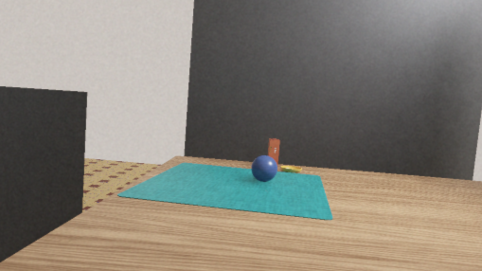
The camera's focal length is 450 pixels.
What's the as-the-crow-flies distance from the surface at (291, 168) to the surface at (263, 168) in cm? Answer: 24.3
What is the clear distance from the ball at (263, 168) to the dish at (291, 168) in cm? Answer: 14.2
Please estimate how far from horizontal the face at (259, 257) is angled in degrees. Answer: 0
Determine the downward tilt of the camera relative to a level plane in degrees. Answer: 4
